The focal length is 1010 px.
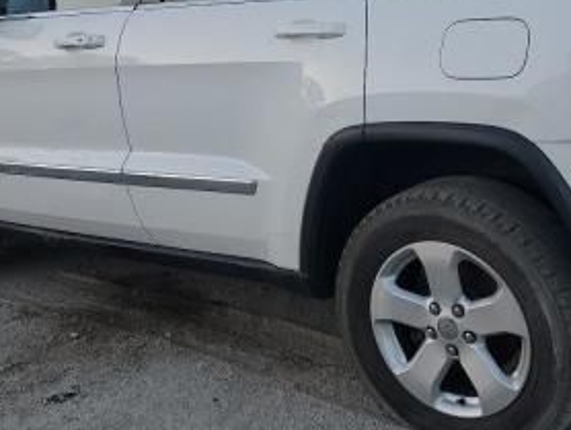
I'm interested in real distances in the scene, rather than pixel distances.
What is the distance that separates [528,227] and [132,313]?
2151mm

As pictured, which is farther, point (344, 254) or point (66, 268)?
point (66, 268)

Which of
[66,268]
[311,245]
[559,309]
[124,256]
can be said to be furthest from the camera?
[66,268]

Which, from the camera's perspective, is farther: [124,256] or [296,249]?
[124,256]

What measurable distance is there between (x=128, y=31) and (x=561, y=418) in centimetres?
196

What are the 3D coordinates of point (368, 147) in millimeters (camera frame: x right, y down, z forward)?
(253, -206, 3061)

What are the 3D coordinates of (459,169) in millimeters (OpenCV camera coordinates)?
(531, -138, 3075)

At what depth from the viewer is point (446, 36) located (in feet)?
9.24

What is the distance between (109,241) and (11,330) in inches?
28.7

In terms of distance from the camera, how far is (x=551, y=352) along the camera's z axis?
2.83m

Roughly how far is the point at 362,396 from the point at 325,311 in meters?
0.78

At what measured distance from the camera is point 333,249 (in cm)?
338

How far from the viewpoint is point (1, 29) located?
4113mm

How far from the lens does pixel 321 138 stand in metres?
3.12

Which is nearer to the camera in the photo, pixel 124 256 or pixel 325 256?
pixel 325 256

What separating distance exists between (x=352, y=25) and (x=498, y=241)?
0.78 meters

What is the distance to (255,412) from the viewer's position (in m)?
3.51

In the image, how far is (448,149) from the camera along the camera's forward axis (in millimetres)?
2963

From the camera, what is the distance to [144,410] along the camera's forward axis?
3.61 meters

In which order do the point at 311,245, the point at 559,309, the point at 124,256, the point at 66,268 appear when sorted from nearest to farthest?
1. the point at 559,309
2. the point at 311,245
3. the point at 124,256
4. the point at 66,268

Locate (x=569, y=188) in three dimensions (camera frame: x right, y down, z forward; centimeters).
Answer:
(76, -7, 269)

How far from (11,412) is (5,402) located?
10cm

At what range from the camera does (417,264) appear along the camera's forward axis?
3.13 meters
